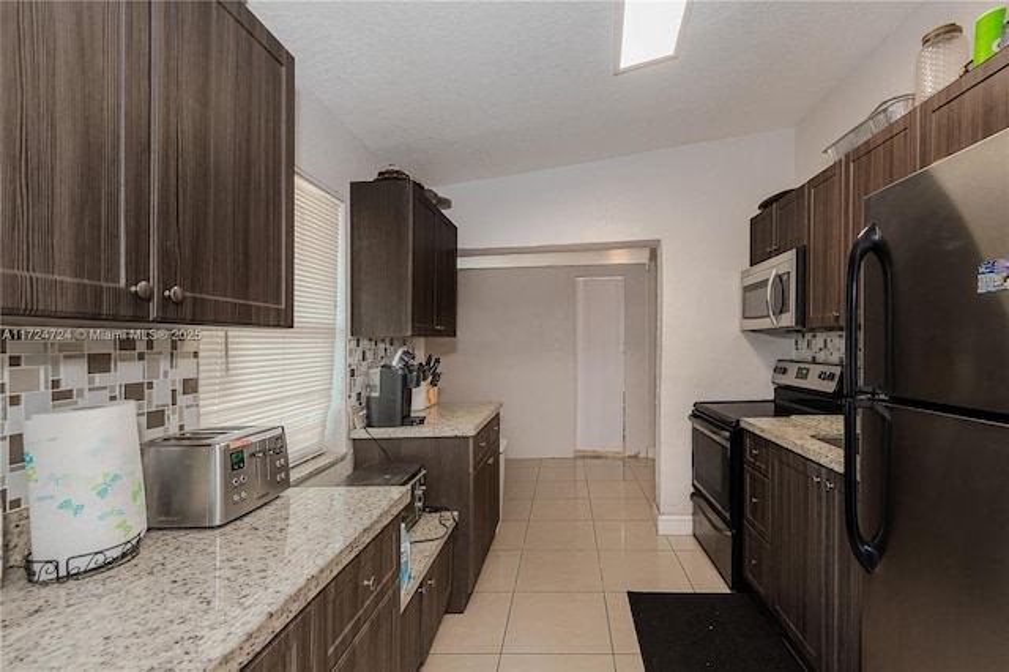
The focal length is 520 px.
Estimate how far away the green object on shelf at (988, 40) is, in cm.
157.2
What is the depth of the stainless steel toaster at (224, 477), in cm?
128.4
